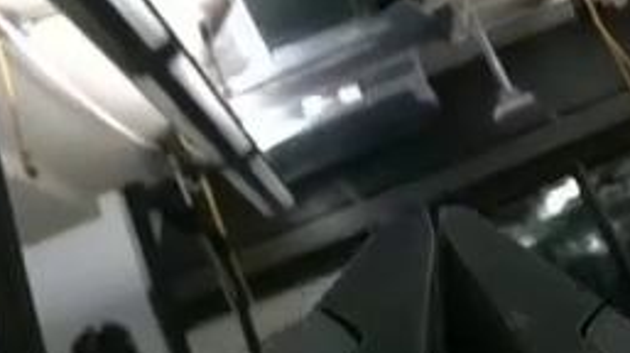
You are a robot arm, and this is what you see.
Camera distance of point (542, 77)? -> Around 5.35m
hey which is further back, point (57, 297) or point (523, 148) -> Point (523, 148)
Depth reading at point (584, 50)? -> Around 5.31m
